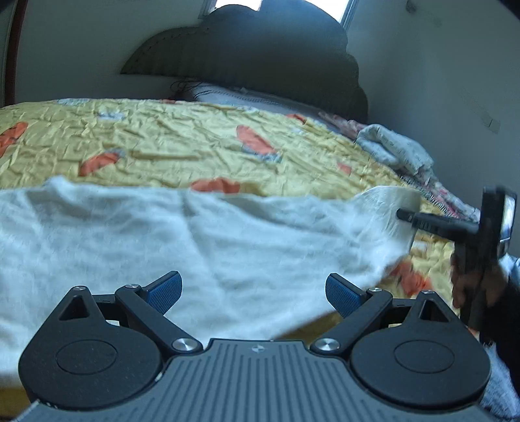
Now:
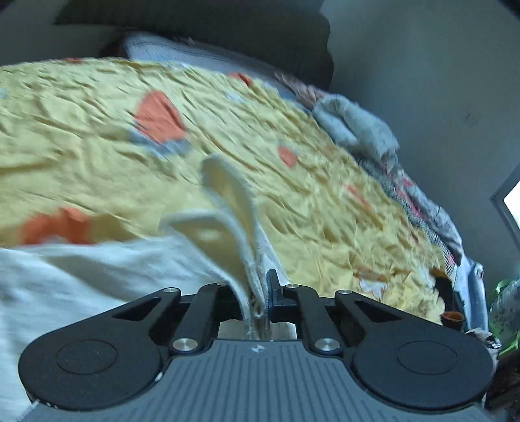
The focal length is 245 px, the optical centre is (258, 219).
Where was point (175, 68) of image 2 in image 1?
[247, 110]
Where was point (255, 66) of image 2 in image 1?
[301, 108]
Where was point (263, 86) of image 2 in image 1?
[315, 123]
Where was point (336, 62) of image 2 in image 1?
[369, 96]
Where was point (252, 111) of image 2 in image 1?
[312, 140]
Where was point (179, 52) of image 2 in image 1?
[240, 99]
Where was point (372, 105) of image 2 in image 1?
[407, 131]
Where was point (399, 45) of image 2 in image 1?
[420, 69]
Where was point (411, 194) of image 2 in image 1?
[448, 200]
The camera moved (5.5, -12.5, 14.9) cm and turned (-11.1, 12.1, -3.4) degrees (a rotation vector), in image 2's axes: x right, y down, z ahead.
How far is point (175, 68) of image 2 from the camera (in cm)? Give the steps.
Match in image 1: (247, 110)
Lens distortion: too large to triangulate
Depth by eye ≈ 52.0 cm
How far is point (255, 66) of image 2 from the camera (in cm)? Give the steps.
Match in image 1: (301, 108)
Lens distortion: too large to triangulate
Depth by eye ≈ 121.4 cm
